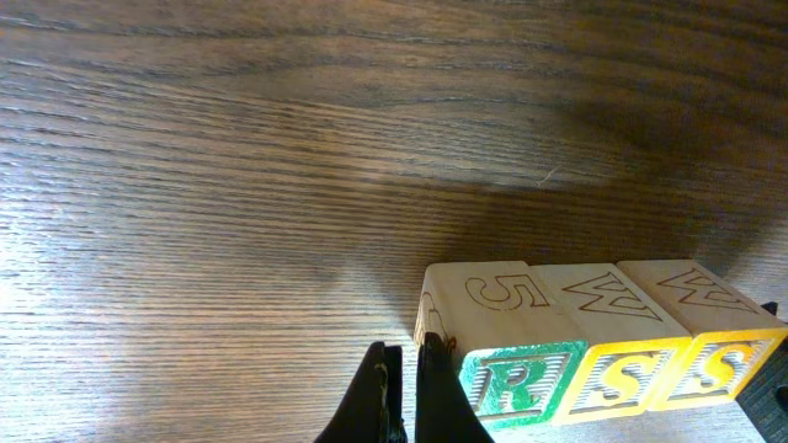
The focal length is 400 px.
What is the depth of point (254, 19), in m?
0.07
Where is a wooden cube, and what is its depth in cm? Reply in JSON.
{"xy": [736, 331], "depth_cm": 9.9}
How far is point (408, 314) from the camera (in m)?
0.12
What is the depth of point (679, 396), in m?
0.11
